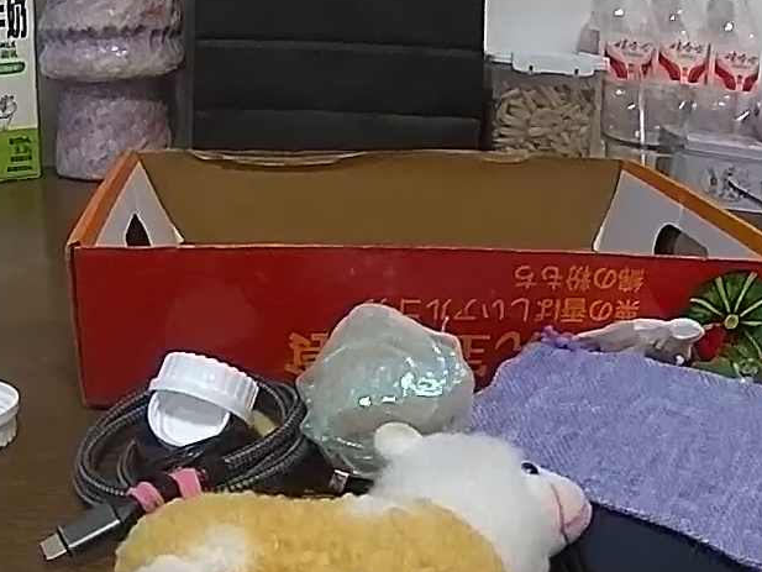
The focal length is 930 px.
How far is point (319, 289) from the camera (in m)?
0.365
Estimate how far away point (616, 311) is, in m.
0.382
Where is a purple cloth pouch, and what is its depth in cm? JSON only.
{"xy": [683, 442], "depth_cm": 28.8}
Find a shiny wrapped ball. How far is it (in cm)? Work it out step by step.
Position in the image: (387, 387)
Edges: (304, 426), (458, 341)
Size in the image = sqrt((458 - 304)**2 + (426 - 341)**2) = 176 px
Physical size ~ 5.9 cm
Depth = focal length * physical size / size in the image = 930 * 5.9 / 176 = 31.2 cm
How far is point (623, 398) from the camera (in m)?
0.320
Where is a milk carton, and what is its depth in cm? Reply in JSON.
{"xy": [0, 72], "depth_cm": 77.7}
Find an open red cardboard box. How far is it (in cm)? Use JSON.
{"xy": [436, 282], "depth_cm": 36.8}
